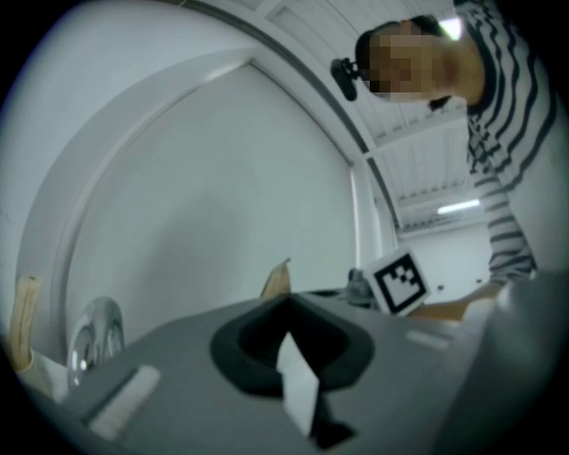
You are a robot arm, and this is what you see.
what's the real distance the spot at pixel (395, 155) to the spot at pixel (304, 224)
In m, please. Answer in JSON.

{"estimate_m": 1.976}

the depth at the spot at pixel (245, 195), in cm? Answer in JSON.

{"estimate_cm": 46.5}

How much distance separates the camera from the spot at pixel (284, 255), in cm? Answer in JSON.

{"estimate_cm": 53.3}

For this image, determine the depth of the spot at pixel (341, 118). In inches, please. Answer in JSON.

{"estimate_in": 45.4}

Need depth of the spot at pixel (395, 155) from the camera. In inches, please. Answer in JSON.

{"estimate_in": 58.2}

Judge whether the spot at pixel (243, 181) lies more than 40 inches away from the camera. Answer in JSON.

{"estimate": false}

